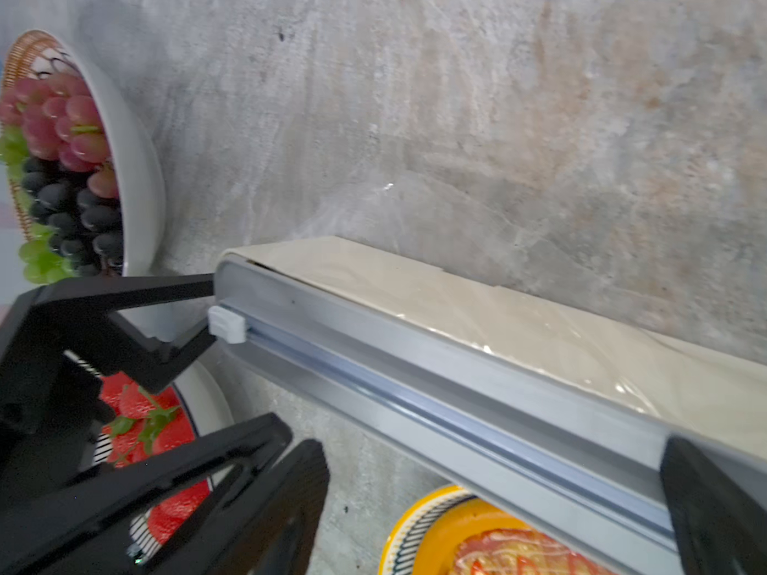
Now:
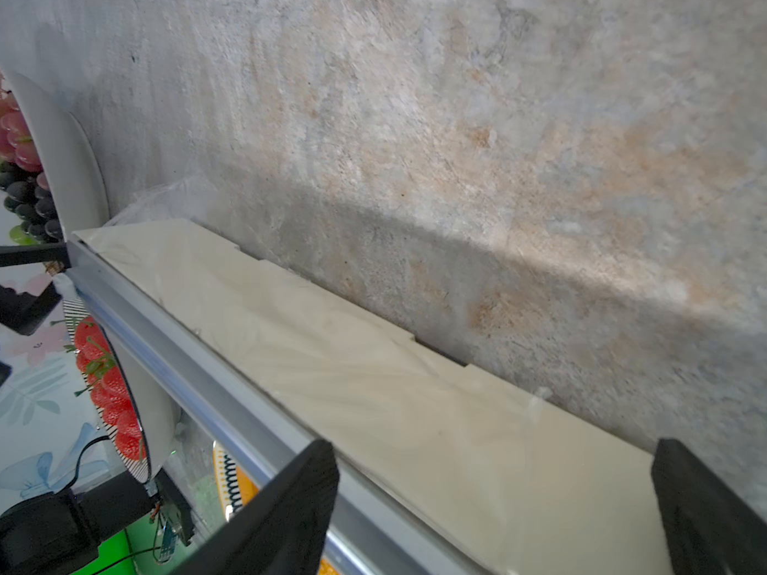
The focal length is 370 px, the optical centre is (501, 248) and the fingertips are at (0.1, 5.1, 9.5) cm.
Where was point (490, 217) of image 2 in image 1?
out of view
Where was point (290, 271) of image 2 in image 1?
[545, 299]
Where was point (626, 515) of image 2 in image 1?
out of view
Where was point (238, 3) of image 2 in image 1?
out of view
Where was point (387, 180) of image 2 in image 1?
out of view
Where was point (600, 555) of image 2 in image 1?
out of view
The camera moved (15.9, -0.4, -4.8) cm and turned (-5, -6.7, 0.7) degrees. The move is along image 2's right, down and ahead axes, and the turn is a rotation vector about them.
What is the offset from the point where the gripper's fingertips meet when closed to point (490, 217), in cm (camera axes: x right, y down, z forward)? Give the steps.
Match in image 1: out of view, so can't triangulate
Depth ~ 13.5 cm
Right of the camera = (x - centre x) * depth / focal length = (490 - 501) * 13.5 / 370 = -0.4 cm
Down from the camera = (y - centre y) * depth / focal length = (217 - 248) * 13.5 / 370 = -1.1 cm
From the fingertips = (right, down, depth) - fingertips = (-0.4, -1.1, 13.5) - (0.1, 5.1, 9.5) = (-0.5, -6.2, 4.0) cm
Would the fingertips close on that exact spot? no
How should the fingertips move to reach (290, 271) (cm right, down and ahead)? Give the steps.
Match in image 1: (545, 299)
Lens distortion: small
Corrected for the turn = (545, 299) rotated by (5, 6.7, -0.7) degrees = (590, 266)
Disparity in x = 590 - 290 = 300 px
Pixels from centre = 590 - 501 = 89 px
Depth = (focal length * move right - pixels from centre * move ahead) / disparity = (370 * 15.9 - 89 * (-4.8)) / 300 = (5883 - (-427.2)) / 300 = 6310.2 / 300 = 21.0 cm
Right of the camera = (x - centre x) * depth / focal length = (290 - 501) * 21.0 / 370 = -12.0 cm
Down from the camera = (y - centre y) * depth / focal length = (271 - 248) * 21.0 / 370 = 1.3 cm
From the fingertips = (right, down, depth) - fingertips = (-12.0, 1.3, 21.0) - (0.1, 5.1, 9.5) = (-12.1, -3.8, 11.5) cm
Would the fingertips close on that exact spot? no
